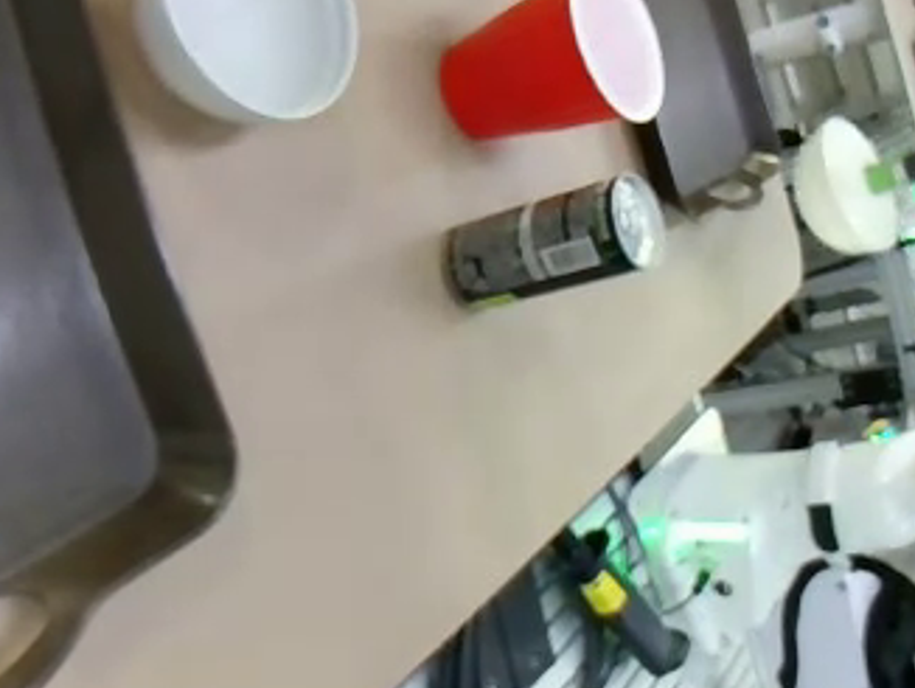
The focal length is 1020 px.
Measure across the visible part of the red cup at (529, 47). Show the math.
Actual size ≈ 12.7 cm
Opposite edges: (444, 57), (656, 34)
Apparent size = √((656 − 444)² + (57 − 34)²) = 213 px
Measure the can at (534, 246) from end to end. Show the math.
Actual size ≈ 12.0 cm
Opposite edges: (448, 268), (660, 215)
Apparent size = √((660 − 448)² + (268 − 215)²) = 219 px
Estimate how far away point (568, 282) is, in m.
0.528
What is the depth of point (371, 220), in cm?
52.0
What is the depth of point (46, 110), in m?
0.356
